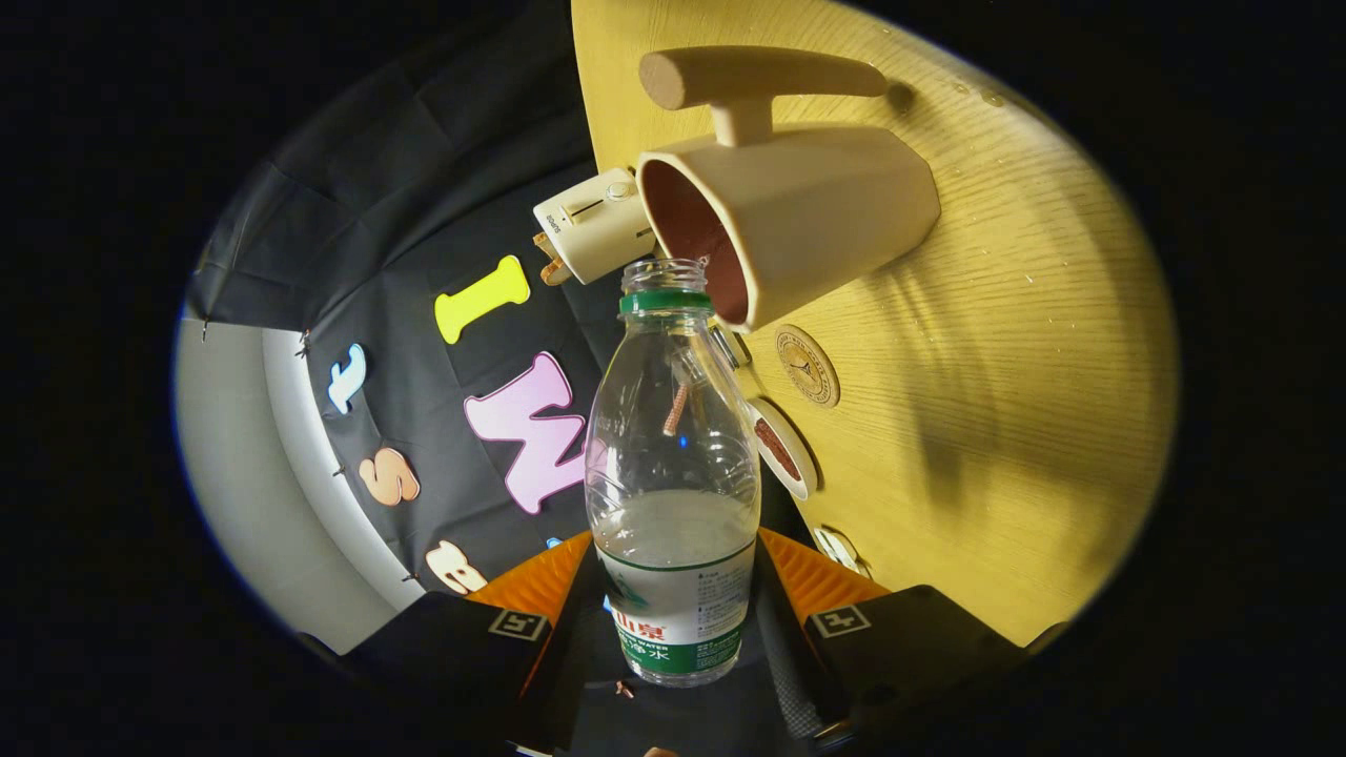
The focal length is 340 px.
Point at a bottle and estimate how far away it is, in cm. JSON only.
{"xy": [670, 450], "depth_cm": 9.8}
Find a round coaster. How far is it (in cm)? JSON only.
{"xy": [811, 371], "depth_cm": 32.7}
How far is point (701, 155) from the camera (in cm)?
7.6
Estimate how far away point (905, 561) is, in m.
0.33
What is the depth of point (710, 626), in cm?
9.8
